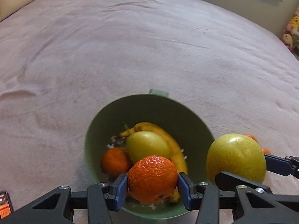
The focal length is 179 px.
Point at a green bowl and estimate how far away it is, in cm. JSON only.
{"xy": [96, 128], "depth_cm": 24.8}
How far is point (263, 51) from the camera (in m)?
0.766
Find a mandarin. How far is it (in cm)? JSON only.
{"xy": [114, 161], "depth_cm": 25.9}
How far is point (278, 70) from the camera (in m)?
0.678
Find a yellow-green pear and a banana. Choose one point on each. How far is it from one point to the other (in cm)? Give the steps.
Yellow-green pear: pixel (146, 146), depth ≈ 25.1 cm
Banana: pixel (175, 147), depth ≈ 30.2 cm
Gap in the image plane ≈ 4.7 cm
Depth gap = 30.2 − 25.1 = 5.1 cm
Total distance = √(gap in the image plane² + depth gap²) = √(4.7² + 5.1²) = 6.9 cm
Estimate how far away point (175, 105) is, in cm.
29.7
